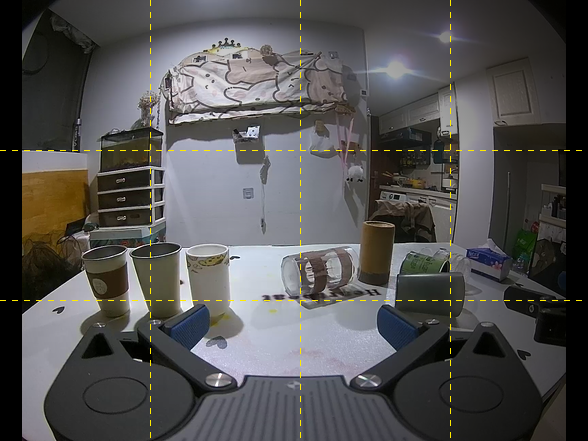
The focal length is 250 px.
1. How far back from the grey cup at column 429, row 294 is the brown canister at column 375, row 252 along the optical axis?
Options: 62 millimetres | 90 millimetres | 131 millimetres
131 millimetres
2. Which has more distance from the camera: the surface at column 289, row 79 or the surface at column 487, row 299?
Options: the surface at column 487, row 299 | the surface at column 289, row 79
the surface at column 289, row 79
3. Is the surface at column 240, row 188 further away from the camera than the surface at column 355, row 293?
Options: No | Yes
Yes
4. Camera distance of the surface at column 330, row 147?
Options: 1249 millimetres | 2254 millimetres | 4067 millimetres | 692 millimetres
1249 millimetres
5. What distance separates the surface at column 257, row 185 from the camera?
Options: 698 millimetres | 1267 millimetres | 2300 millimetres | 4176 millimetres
1267 millimetres
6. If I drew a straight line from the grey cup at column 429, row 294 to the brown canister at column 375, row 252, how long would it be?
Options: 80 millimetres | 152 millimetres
152 millimetres
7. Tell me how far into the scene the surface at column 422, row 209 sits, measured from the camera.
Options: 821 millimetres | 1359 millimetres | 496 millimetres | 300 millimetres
1359 millimetres
